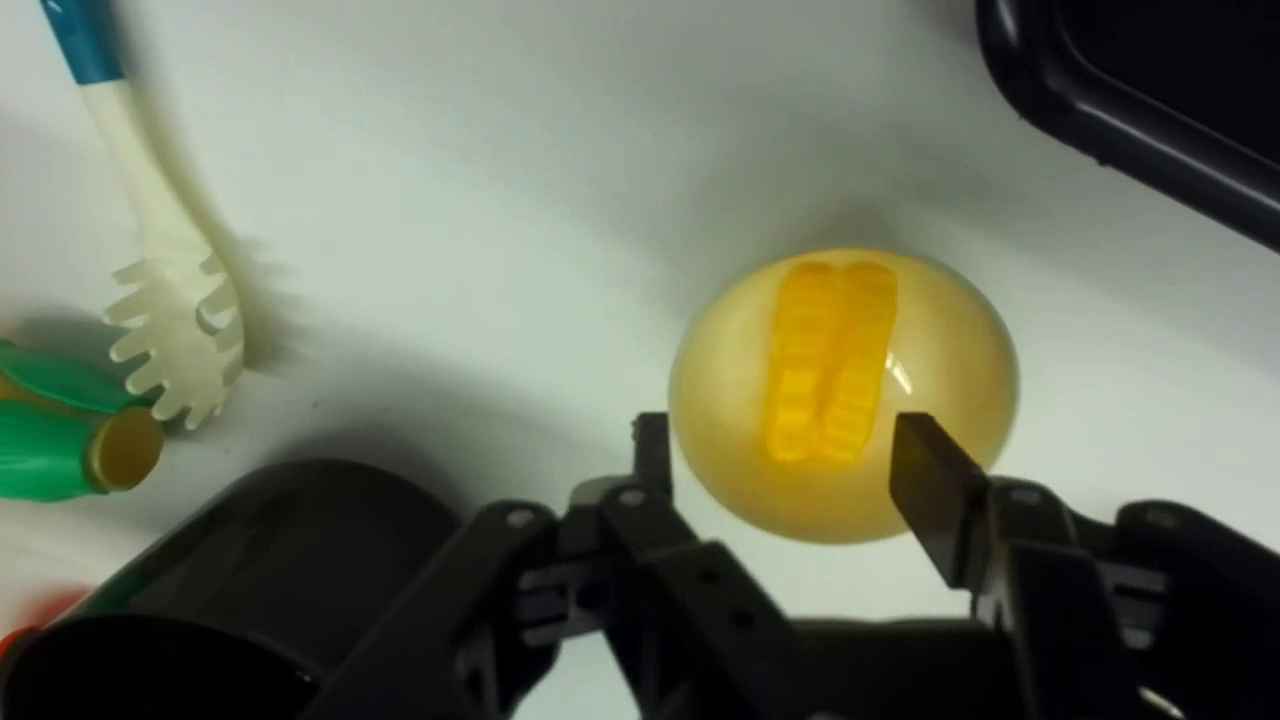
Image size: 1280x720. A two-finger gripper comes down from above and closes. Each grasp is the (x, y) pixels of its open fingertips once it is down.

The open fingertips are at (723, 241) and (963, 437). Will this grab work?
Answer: Yes

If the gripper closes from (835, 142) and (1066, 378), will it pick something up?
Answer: No

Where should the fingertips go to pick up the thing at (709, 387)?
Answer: [[703, 265], [920, 477]]

